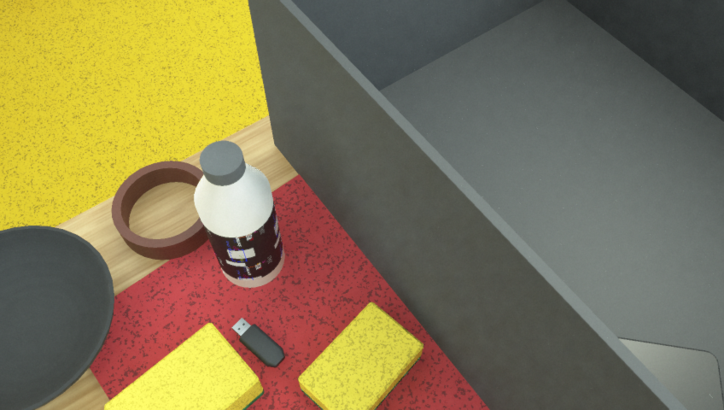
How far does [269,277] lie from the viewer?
21.73 inches

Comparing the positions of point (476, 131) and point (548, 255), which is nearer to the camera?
point (548, 255)

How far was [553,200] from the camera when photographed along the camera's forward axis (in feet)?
1.983

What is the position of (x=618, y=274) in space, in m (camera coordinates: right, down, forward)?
(0.229, 0.062, 0.564)

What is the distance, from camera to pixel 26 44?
5.150 feet

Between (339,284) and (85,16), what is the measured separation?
1385 mm

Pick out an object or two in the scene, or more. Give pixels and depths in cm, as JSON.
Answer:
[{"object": "plug", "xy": [259, 343], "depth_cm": 52.0}]

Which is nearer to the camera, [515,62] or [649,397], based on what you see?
[649,397]

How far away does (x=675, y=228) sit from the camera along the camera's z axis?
0.589 m

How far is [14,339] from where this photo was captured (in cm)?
52.6

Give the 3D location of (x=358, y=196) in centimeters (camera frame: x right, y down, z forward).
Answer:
(-0.3, -0.7, 50.4)

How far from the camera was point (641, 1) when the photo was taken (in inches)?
26.16

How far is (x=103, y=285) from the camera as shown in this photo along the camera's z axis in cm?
52.8

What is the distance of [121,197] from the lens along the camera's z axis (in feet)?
1.888

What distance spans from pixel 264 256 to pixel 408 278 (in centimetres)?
11.9

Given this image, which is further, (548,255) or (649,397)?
(548,255)

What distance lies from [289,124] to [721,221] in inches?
16.27

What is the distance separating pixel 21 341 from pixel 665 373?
0.528 meters
